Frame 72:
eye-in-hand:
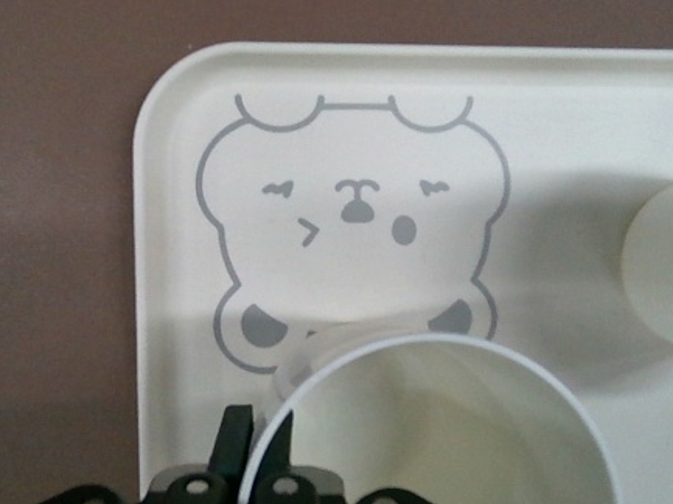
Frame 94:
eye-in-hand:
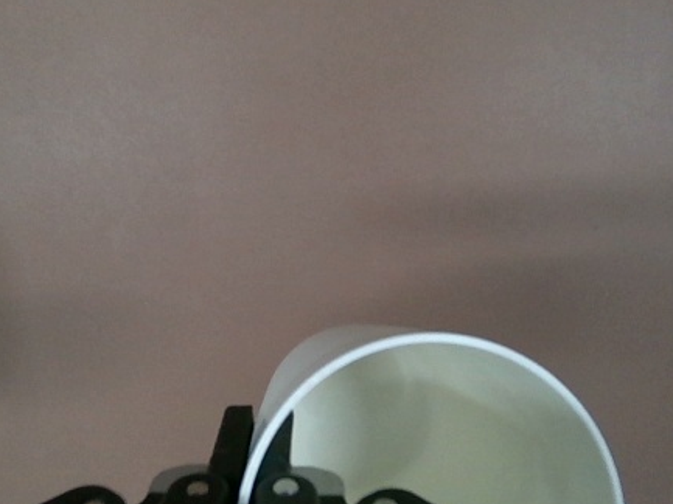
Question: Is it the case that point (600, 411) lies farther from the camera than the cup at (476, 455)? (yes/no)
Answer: yes

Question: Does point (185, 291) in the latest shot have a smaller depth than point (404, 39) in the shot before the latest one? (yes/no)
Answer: no

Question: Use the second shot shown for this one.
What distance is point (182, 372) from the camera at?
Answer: around 43.5 centimeters

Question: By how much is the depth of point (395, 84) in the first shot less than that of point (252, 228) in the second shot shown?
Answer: 22.4 centimeters

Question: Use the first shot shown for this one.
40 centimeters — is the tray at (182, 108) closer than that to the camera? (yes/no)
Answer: yes

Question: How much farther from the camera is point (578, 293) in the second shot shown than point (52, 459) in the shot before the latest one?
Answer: 25.6 centimeters

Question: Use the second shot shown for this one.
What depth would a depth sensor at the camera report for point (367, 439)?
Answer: around 19.8 centimeters

